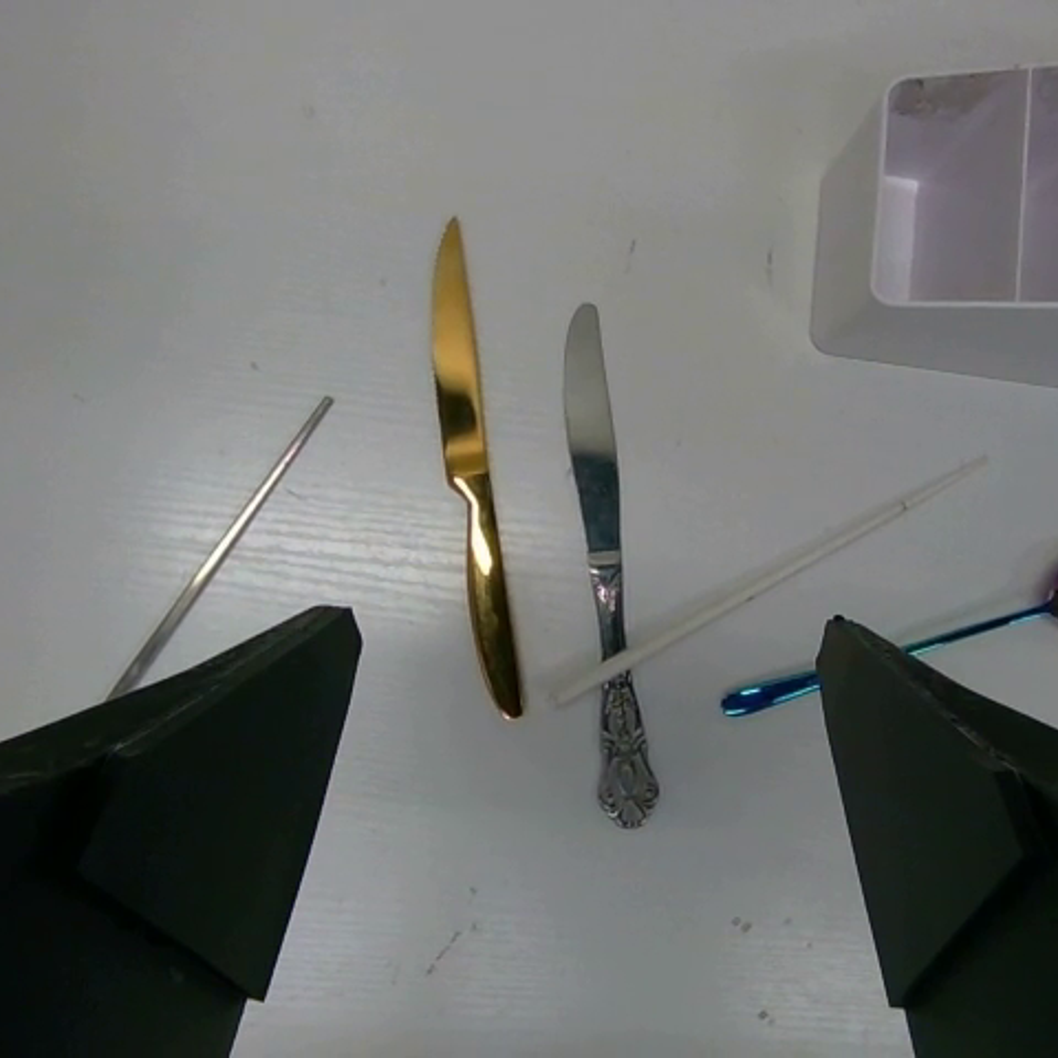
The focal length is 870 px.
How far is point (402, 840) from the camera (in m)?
0.361
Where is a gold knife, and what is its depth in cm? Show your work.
Position in the image: (452, 325)
Edge pixels: (440, 247), (501, 713)
Span in the image = √((501 − 440)² + (713 − 247)²) = 470 px
Physical span ≈ 20.3 cm
Distance from the camera = focal length × physical span ÷ span in the image = 870 × 20.3 ÷ 470 = 37.6 cm
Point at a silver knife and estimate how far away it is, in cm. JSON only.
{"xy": [629, 792], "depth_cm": 37.2}
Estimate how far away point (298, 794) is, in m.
0.126
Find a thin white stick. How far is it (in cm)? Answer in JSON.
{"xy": [884, 516], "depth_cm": 39.8}
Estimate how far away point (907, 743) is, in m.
0.104
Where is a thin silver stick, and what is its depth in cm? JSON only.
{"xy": [223, 549], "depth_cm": 35.8}
